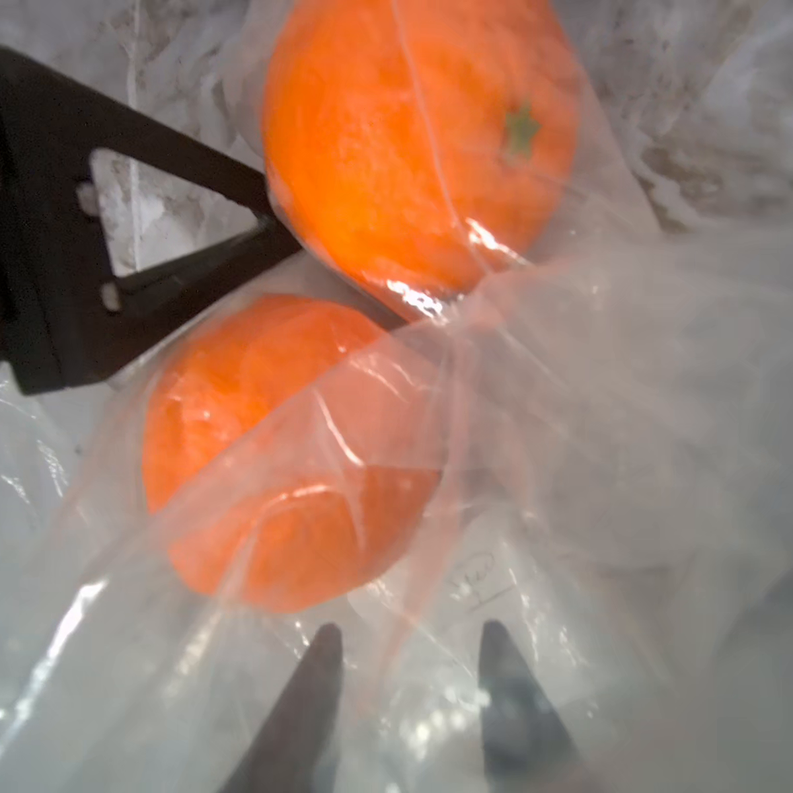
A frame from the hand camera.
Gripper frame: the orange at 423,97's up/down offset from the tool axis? The vertical component of the orange at 423,97's offset from the gripper axis, in the wrist image, is 3.9 inches up.
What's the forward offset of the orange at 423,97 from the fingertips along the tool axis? The along-axis distance from the fingertips to the orange at 423,97 works out to 1.8 inches.
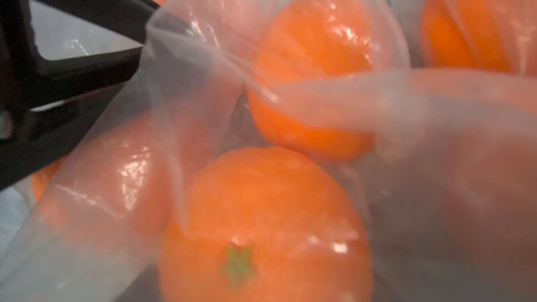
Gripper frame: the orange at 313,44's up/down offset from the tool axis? The vertical component of the orange at 313,44's offset from the gripper axis, in the wrist image, is 3.1 inches up.
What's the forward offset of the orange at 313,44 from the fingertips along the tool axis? The along-axis distance from the fingertips to the orange at 313,44 works out to 0.9 inches.
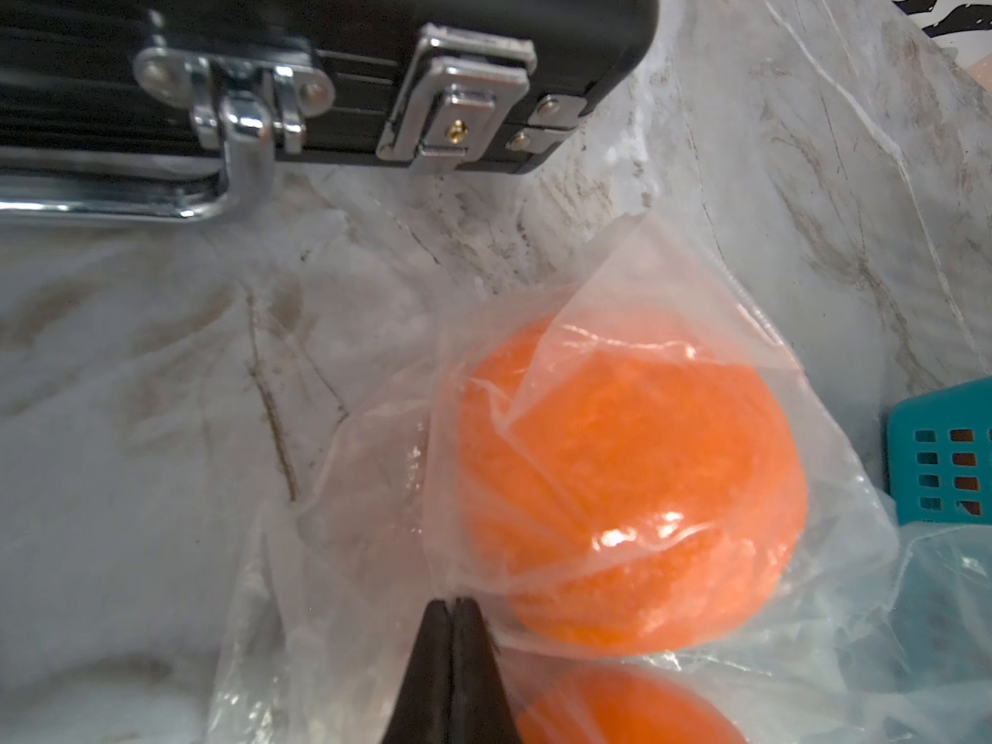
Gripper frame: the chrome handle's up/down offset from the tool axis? The vertical component of the chrome handle's offset from the gripper axis, in the wrist image, is 3.2 inches up.
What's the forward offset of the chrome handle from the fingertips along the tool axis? The along-axis distance from the fingertips to the chrome handle works out to 1.3 inches.
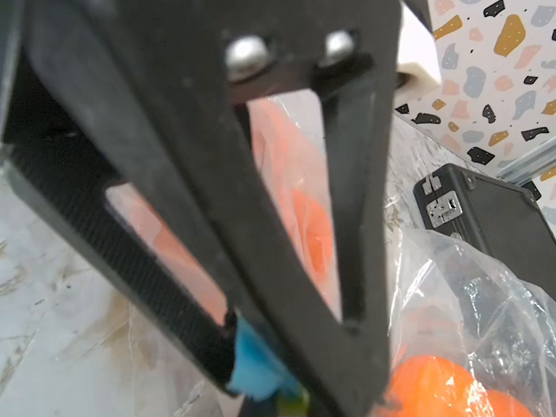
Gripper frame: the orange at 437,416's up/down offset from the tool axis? The vertical component of the orange at 437,416's offset from the gripper axis, in the wrist image, is 5.2 inches down.
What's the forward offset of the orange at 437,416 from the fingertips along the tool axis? The along-axis distance from the fingertips to the orange at 437,416 works out to 2.7 inches.
